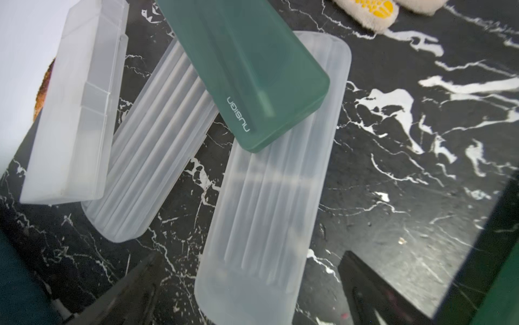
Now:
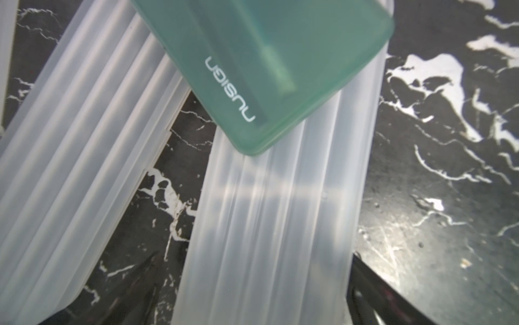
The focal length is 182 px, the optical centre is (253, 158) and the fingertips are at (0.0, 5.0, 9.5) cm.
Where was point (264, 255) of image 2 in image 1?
[260, 219]
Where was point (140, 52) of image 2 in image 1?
[192, 86]
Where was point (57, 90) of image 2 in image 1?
[145, 107]
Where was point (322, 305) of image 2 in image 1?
[294, 254]
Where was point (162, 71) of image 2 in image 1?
[204, 98]
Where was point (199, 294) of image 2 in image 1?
[218, 240]
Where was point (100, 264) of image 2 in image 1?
[158, 215]
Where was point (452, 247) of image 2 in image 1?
[392, 228]
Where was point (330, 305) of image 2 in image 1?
[299, 254]
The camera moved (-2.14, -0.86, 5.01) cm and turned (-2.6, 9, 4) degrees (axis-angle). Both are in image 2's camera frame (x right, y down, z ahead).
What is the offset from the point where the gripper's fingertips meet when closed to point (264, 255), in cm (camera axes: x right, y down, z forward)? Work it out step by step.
Match in image 1: (260, 219)
Lens distortion: small
Without the rotation = (260, 219) rotated by (2.6, -9, -4) degrees = (235, 211)
Parallax in y = 211 - 255 = -44 px
Pixels from centre = 211 - 158 = 53 px
Depth = (focal length * move down - pixels from centre * move ahead) / parallax = (182 * (-0.86) - 53 * 5.01) / (-44) = (-156.52 - 265.53) / (-44) = -422.05 / (-44) = 9.6 cm
Right of the camera ~ 0.6 cm
Down from the camera ~ 4.8 cm
Offset = (right, down, depth) - fingertips = (0.6, 4.8, 9.6) - (0.0, 5.0, 9.5) = (0.6, -0.2, 0.1) cm
Between the fingers? yes
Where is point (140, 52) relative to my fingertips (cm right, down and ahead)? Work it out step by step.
Match in image 1: (192, 86)
Lens distortion: small
Without the rotation = (192, 86) rotated by (2.6, -9, -4) degrees = (151, 77)
Parallax in y = 77 - 52 = 25 px
Pixels from centre = 77 - 158 = -81 px
Depth = (focal length * move down - pixels from centre * move ahead) / parallax = (182 * (-0.86) - (-81) * 5.01) / 25 = (-156.52 - (-405.81)) / 25 = 249.29 / 25 = 10.0 cm
Right of the camera ~ -6.2 cm
Down from the camera ~ -5.4 cm
Offset = (right, down, depth) - fingertips = (-6.2, -5.4, 10.0) - (0.0, 5.0, 9.5) = (-6.2, -10.4, 0.5) cm
Between the fingers? no
